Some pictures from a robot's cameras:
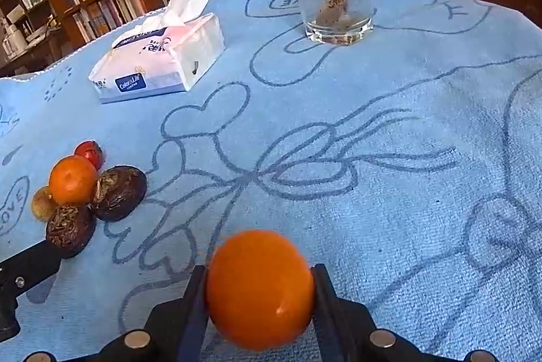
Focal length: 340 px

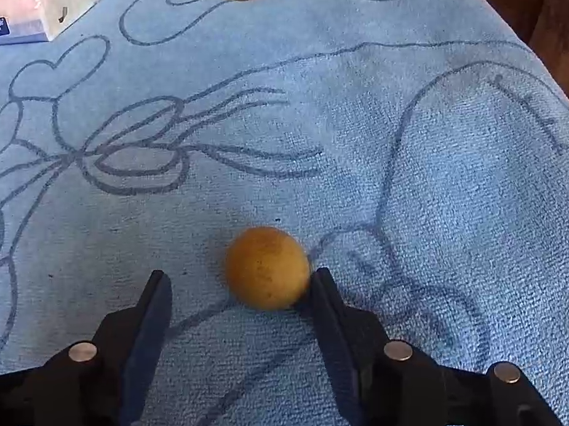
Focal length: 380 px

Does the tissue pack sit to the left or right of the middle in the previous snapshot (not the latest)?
left
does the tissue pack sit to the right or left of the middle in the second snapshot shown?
left
